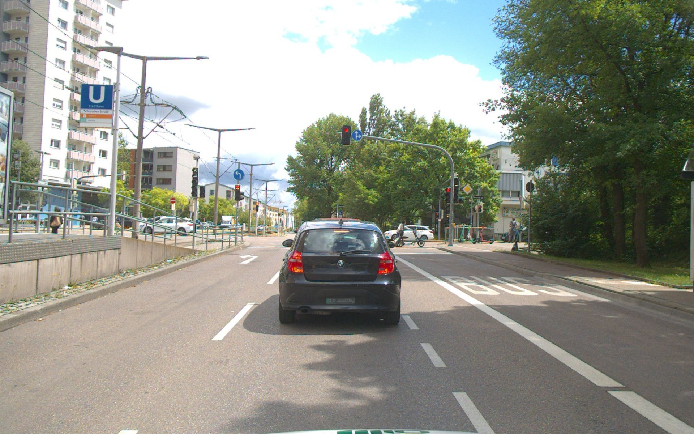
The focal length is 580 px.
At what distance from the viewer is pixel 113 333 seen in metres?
7.38

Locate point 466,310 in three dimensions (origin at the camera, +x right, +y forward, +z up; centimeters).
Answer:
(188, 966, -153)

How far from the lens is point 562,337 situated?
7549 mm

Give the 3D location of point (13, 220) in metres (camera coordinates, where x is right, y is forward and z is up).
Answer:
(-5.10, 8.77, -0.10)

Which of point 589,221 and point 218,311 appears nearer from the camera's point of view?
point 218,311

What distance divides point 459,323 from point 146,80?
2772 cm

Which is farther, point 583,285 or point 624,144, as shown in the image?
point 624,144

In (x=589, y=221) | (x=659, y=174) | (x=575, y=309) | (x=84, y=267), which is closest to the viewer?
(x=575, y=309)

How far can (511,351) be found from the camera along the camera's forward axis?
6.73 metres

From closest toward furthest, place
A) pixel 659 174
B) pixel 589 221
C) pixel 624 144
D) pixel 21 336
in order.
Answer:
pixel 21 336, pixel 624 144, pixel 659 174, pixel 589 221

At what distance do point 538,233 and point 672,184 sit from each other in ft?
18.6

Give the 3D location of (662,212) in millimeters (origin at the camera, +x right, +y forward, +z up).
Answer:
(13334, 25121, 55)

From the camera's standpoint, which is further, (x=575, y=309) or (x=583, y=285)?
(x=583, y=285)

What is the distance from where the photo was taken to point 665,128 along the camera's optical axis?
57.0 feet

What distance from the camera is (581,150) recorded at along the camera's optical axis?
1712cm

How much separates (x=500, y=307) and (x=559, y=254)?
1549 centimetres

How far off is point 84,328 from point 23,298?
73.4 inches

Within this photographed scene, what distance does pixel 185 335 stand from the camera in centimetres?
734

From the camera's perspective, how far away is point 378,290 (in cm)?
759

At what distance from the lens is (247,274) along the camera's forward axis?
1515cm

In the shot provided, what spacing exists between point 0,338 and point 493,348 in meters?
5.92

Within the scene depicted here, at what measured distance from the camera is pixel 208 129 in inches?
2187

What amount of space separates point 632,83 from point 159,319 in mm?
16118
